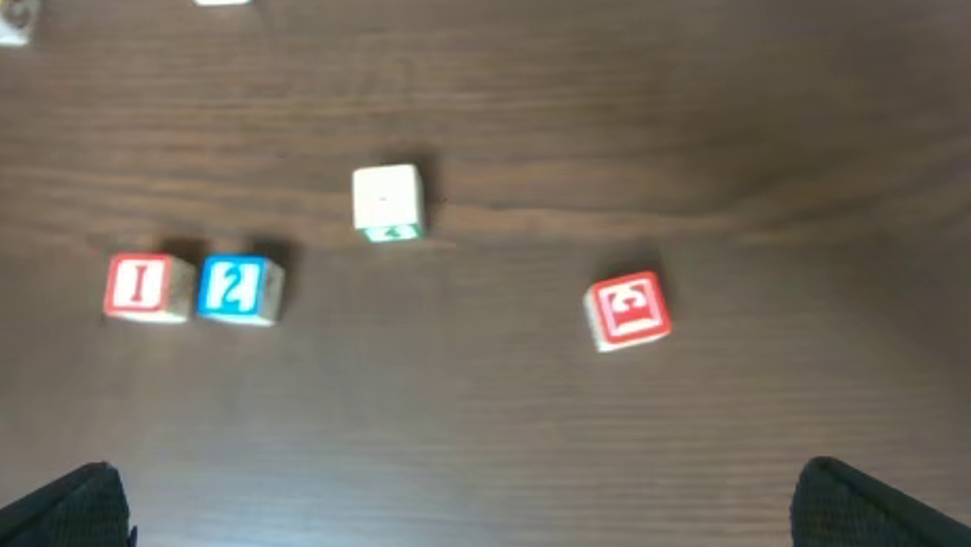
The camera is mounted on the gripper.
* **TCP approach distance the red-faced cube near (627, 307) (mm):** 206
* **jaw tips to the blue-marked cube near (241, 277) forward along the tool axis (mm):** 227
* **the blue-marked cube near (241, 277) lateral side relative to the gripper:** left
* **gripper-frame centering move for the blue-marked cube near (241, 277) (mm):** 102 left / 72 down
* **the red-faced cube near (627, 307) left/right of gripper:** right
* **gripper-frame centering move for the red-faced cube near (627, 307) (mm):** 80 right / 76 down
